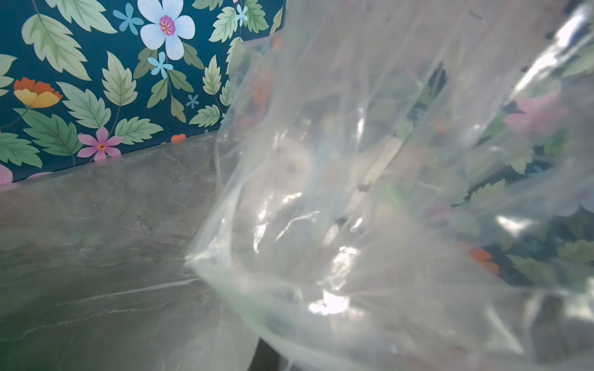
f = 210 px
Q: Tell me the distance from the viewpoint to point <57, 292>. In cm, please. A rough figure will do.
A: 21 cm
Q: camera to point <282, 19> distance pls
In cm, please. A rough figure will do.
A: 47 cm
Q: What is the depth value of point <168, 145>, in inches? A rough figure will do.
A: 16 in
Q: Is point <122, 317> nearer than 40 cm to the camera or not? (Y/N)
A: Y
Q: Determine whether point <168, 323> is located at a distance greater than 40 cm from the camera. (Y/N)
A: N
